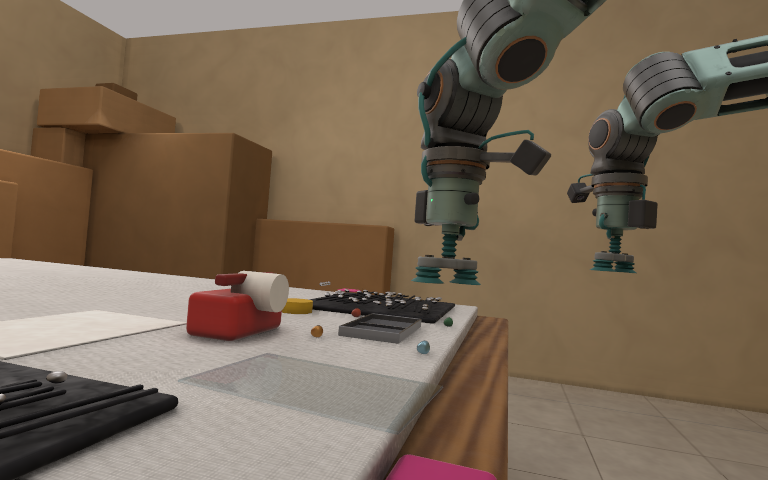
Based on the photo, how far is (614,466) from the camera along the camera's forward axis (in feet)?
7.036

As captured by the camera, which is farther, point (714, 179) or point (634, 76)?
point (714, 179)

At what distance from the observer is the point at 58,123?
3.947 metres

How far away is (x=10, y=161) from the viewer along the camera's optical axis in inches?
135.37

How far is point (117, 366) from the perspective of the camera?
718 mm

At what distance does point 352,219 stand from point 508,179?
146.2cm

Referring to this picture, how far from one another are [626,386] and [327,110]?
355.4 cm

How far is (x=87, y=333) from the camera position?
2.989 ft

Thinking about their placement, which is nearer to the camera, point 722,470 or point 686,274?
point 722,470

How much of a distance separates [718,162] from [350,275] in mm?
3042

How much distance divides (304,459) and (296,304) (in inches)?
38.28

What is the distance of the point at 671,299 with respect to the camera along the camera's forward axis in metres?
3.376

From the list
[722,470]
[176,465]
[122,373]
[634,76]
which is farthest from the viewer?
[722,470]

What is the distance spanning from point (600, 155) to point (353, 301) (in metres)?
1.082

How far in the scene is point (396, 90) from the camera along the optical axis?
4072mm

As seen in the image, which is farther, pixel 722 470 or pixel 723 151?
pixel 723 151

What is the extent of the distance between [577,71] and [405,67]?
1.492 meters

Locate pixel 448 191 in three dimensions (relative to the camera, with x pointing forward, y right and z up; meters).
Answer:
(0.425, 0.063, 0.047)

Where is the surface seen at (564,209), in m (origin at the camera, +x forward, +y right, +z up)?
(3.620, 1.502, 0.254)

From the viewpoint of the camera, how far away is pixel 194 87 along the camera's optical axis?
470.5cm

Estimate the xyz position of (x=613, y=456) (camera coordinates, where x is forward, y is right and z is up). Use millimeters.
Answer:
(2258, 1191, -1124)

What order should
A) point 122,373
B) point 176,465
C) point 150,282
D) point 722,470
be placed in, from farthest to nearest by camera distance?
point 722,470 > point 150,282 > point 122,373 > point 176,465

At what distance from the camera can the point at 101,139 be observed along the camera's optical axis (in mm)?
4122
